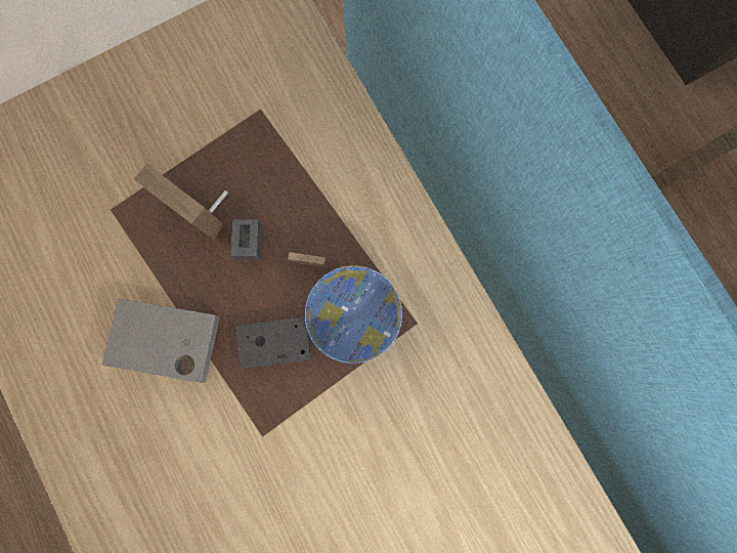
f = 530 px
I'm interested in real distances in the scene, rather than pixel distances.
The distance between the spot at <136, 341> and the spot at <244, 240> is 28.7 cm.
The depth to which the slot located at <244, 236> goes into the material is 1.5 cm.
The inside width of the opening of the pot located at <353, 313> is 18.1 cm.
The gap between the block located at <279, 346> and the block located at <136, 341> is 4.2 cm.
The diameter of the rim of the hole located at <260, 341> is 2.1 cm.
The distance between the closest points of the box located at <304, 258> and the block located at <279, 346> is 10.7 cm.
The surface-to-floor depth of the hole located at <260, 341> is 1.1 cm.
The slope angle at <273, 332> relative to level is 0°.
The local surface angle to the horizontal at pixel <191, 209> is 0°.
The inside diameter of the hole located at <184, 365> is 3.9 cm.
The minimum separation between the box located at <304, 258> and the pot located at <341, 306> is 2.6 cm.
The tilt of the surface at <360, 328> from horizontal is 0°.
